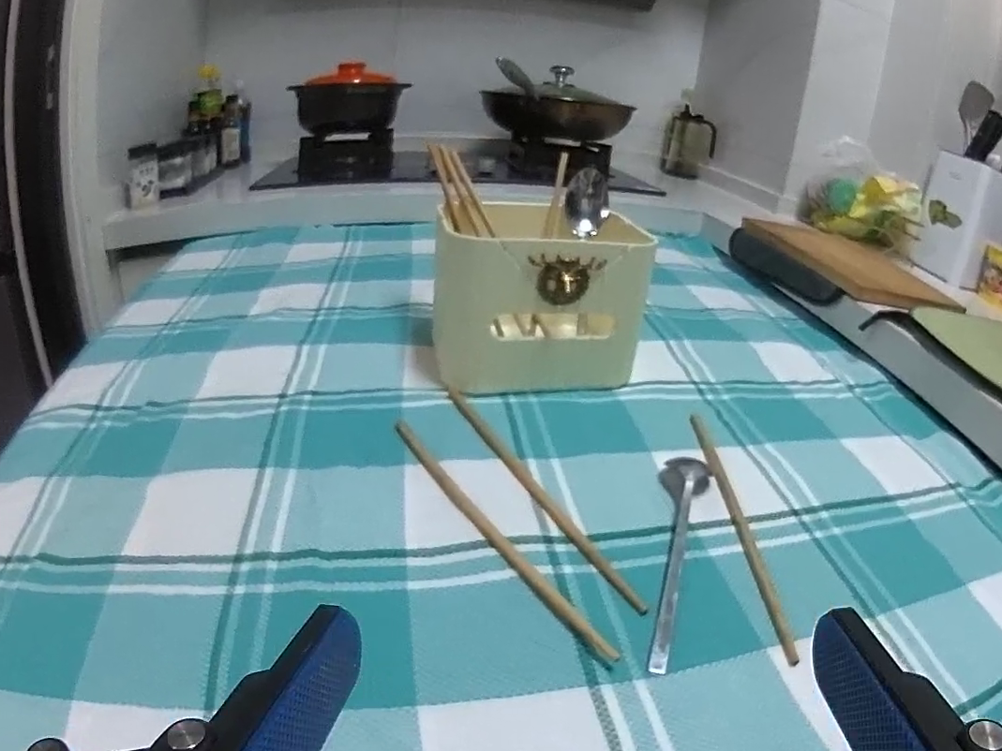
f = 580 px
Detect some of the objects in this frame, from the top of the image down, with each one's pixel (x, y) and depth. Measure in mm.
black pot: [323, 110], 861 mm
black pot: [526, 117], 965 mm
glass kettle: [690, 139], 1273 mm
metal spoon: [587, 196], 478 mm
wooden cutting board: [861, 272], 668 mm
cream utensil holder: [521, 309], 407 mm
metal spoon: [684, 478], 366 mm
wooden chopstick: [565, 611], 275 mm

